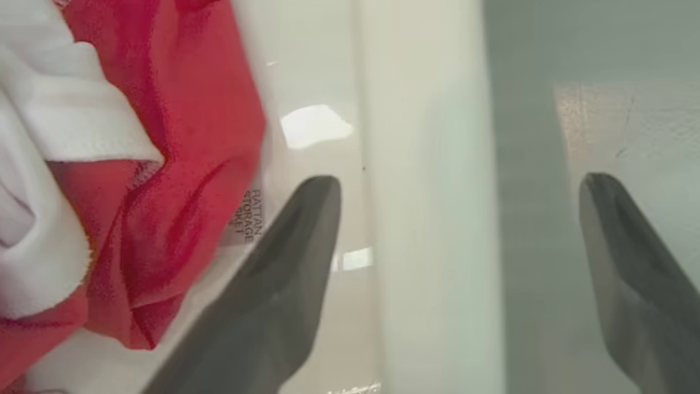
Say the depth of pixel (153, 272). 21 cm
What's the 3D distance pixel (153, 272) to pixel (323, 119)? 7 cm
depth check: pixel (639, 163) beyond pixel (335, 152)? no
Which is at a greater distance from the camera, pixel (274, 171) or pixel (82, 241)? pixel (274, 171)
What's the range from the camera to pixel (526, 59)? 19 cm
